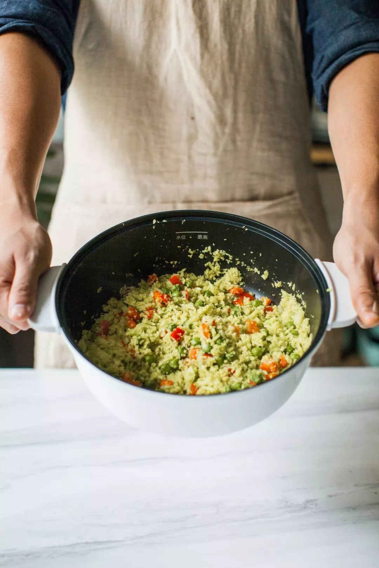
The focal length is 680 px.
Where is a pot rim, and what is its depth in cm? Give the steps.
Location: (211, 218)
Edges: (64, 270), (325, 284)
Size in the image = sqrt((325 - 64)**2 + (284 - 270)**2) = 261 px
Real size ~ 22.7 cm
Depth = focal length * real size / size in the image = 680 * 22.7 / 261 = 59.1 cm
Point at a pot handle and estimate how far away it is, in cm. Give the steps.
Location: (338, 296)
Edges: (329, 262), (345, 326)
Size in the image = sqrt((345 - 329)**2 + (326 - 262)**2) = 66 px
Real size ~ 5.2 cm
Depth = focal length * real size / size in the image = 680 * 5.2 / 66 = 53.6 cm
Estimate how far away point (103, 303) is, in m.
0.625
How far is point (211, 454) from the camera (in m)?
0.573
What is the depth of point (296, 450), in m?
0.580
